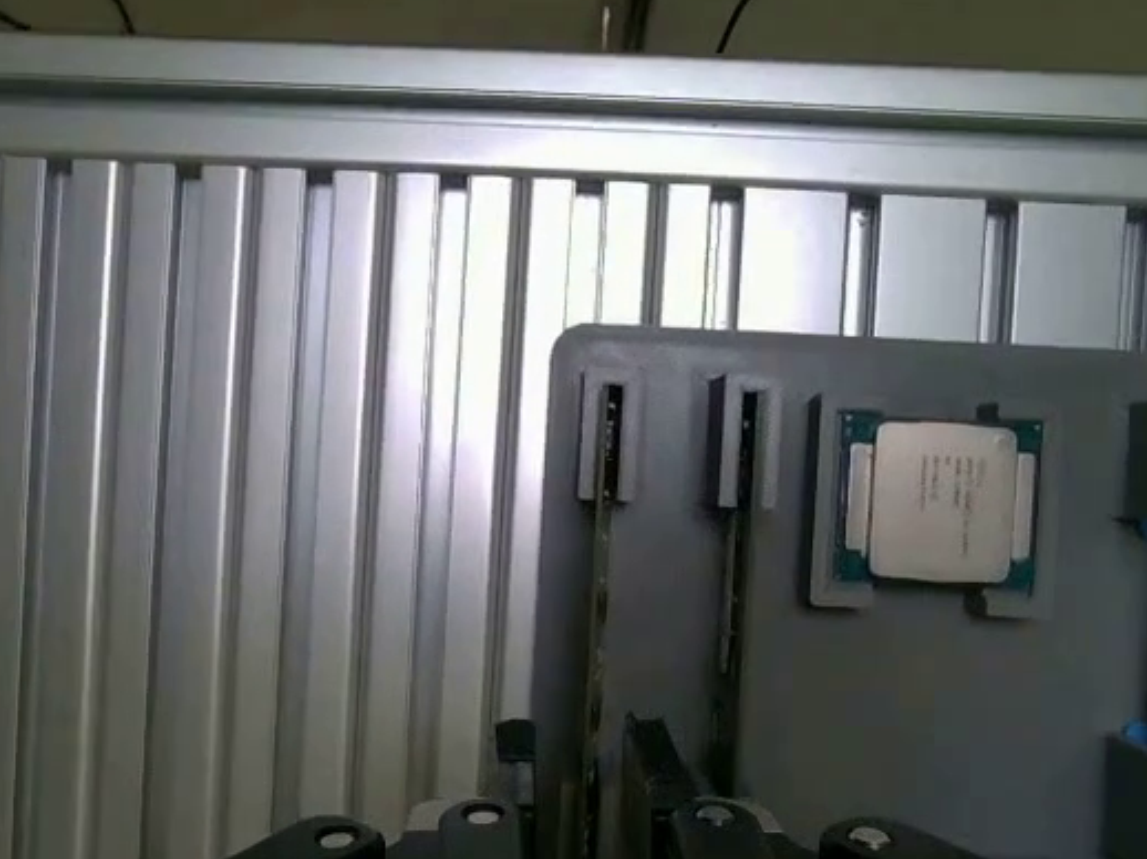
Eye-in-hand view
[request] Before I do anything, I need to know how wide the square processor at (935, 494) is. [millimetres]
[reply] 51 mm
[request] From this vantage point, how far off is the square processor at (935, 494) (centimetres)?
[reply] 22.9 cm
